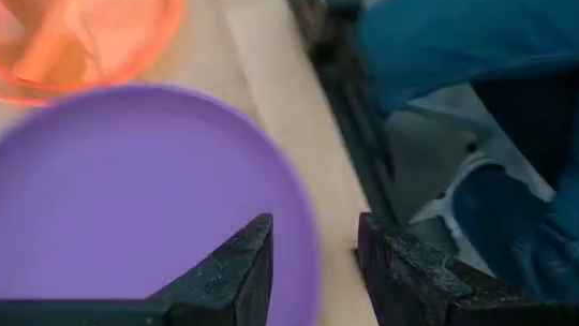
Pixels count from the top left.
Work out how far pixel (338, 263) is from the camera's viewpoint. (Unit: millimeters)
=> Pixel (338, 263) sits about 193 mm away.
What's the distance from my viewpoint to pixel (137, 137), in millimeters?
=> 202 mm, roughly.
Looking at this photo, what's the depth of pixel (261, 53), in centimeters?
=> 23.0 cm from the camera.
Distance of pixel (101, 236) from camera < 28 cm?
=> Yes.
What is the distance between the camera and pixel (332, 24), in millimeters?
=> 191 mm, roughly.
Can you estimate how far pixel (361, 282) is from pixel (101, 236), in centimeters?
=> approx 14.5 cm
